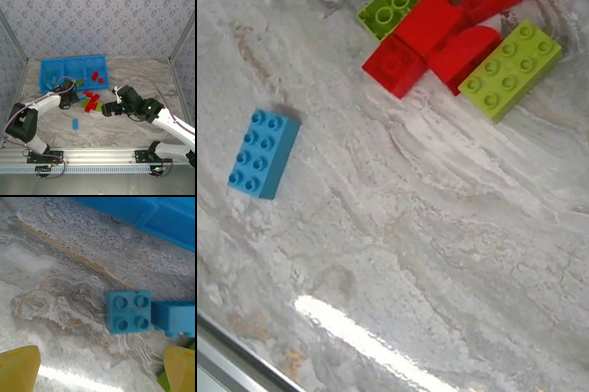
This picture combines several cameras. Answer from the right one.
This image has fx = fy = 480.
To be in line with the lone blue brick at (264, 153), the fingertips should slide 10.6 centimeters to the left.
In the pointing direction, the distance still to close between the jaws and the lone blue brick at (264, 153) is 24.5 centimeters.
